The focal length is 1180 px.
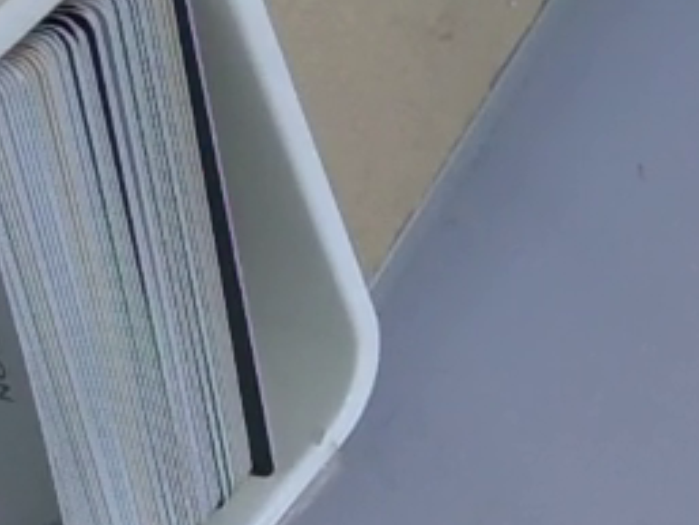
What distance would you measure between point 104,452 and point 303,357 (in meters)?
0.043

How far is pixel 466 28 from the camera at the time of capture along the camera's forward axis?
316 mm

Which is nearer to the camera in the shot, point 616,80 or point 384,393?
point 384,393

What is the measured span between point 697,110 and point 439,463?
13.2 centimetres

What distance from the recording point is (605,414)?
329 millimetres

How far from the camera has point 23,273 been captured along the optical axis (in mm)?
136

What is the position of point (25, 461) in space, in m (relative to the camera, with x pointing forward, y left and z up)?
(0.129, 0.036, -0.022)

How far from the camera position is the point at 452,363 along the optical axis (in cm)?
35.2

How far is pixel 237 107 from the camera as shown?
164 mm

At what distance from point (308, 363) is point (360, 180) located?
110 millimetres

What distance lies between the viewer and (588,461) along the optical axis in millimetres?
322

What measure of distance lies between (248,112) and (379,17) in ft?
0.416

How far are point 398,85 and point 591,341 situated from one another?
0.094m

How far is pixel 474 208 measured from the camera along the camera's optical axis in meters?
0.383

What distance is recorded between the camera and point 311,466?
196 millimetres

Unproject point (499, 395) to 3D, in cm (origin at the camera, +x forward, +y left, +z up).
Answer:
(34.2, -3.9, -3.7)

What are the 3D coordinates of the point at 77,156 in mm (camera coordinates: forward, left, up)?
(139, 33, 13)

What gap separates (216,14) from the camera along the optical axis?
15.6 centimetres
